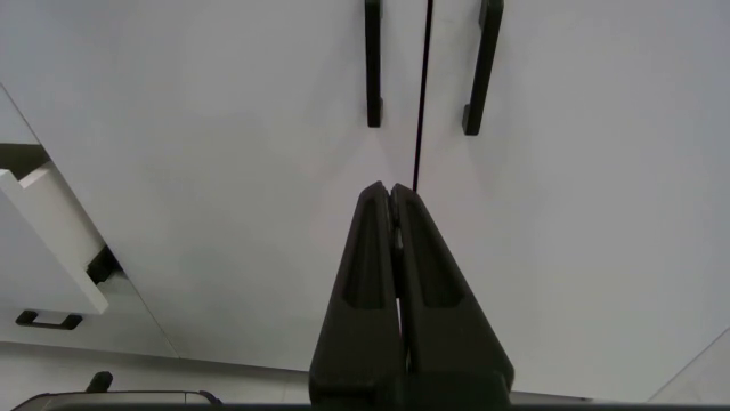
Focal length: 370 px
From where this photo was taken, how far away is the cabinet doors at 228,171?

15.1 in

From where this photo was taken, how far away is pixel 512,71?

11.6 in

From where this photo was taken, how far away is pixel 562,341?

20.9 in

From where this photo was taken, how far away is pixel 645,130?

12.5 in

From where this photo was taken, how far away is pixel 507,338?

21.0 in

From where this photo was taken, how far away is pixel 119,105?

13.5 in

